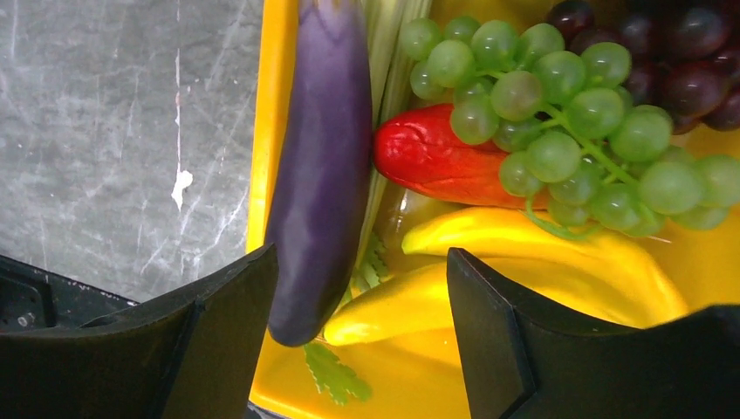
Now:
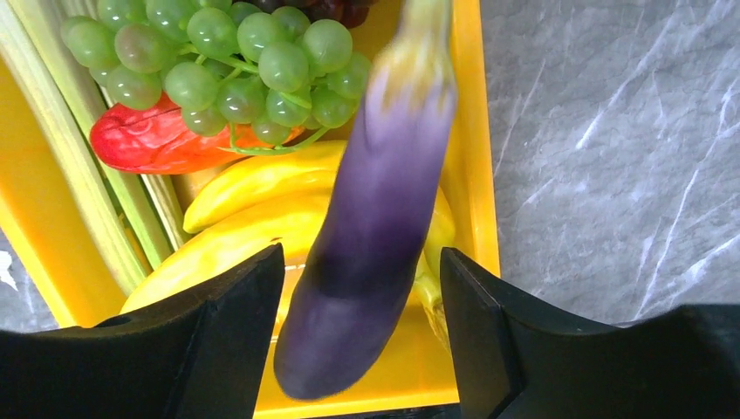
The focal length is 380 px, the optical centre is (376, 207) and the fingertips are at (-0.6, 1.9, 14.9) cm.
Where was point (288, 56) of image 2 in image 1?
[694, 183]
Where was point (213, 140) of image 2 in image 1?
[498, 192]
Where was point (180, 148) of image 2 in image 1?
[460, 184]
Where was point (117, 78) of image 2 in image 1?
[470, 110]
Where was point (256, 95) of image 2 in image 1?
[595, 186]
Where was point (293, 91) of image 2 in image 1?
[662, 213]
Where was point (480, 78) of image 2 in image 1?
out of view
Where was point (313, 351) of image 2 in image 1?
out of view
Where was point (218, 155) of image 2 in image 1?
[482, 201]
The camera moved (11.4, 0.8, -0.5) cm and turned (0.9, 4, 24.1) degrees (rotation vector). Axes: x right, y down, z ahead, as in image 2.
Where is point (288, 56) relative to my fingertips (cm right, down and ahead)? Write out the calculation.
Match in image 1: (694, 183)
Lens distortion: small
Without the rotation = (694, 183) rotated by (-0.9, -4, -24.1) degrees = (617, 74)
Disparity in x = 617 - 288 = 329 px
Pixels from centre = 617 - 376 = 241 px
Depth = (focal length · move right - pixels from centre · move ahead) / disparity = (380 · 11.4 - 241 · (-0.5)) / 329 = (4332 - (-120.5)) / 329 = 4452.5 / 329 = 13.5 cm
Right of the camera = (x - centre x) · depth / focal length = (288 - 376) · 13.5 / 380 = -3.1 cm
Down from the camera = (y - centre y) · depth / focal length = (56 - 207) · 13.5 / 380 = -5.4 cm
Offset = (right, down, depth) - fingertips = (-3.1, -5.4, 13.5) - (-0.6, 1.9, 14.9) = (-2.5, -7.3, -1.4) cm
Between the fingers? no
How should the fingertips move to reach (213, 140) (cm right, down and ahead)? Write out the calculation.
Match in image 1: (498, 192)
Lens distortion: small
Without the rotation = (498, 192) rotated by (-0.9, -4, -24.1) degrees = (455, 156)
Disparity in x = 455 - 213 = 242 px
Pixels from centre = 455 - 376 = 79 px
Depth = (focal length · move right - pixels from centre · move ahead) / disparity = (380 · 11.4 - 79 · (-0.5)) / 242 = (4332 - (-39.5)) / 242 = 4371.5 / 242 = 18.1 cm
Right of the camera = (x - centre x) · depth / focal length = (213 - 376) · 18.1 / 380 = -7.8 cm
Down from the camera = (y - centre y) · depth / focal length = (140 - 207) · 18.1 / 380 = -3.2 cm
Offset = (right, down, depth) - fingertips = (-7.8, -3.2, 18.1) - (-0.6, 1.9, 14.9) = (-7.2, -5.1, 3.2) cm
Between the fingers? no
